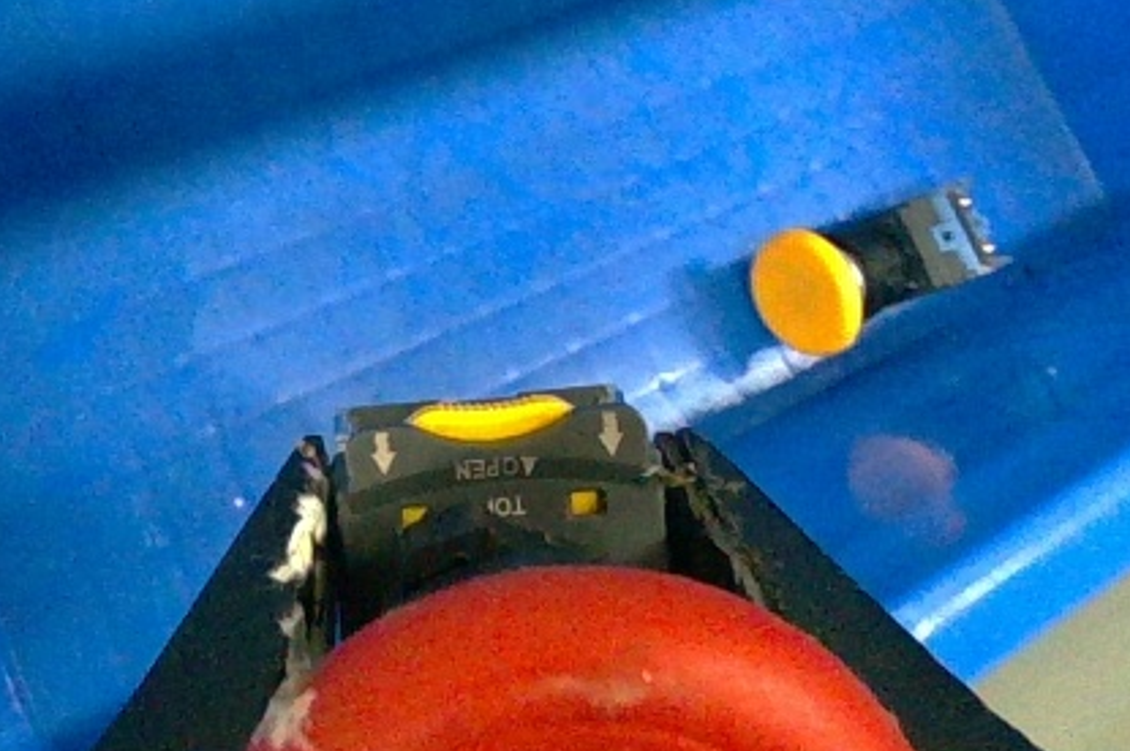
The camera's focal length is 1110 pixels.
Pushing the red button at x=556, y=708 to the yellow button at x=804, y=278 moves it, in depth from the camera, farther
direction to move the red button at x=556, y=708 to reach the yellow button at x=804, y=278, left or right: right
Vertical direction in the photo, the red button at x=556, y=708 to the yellow button at x=804, y=278: up.
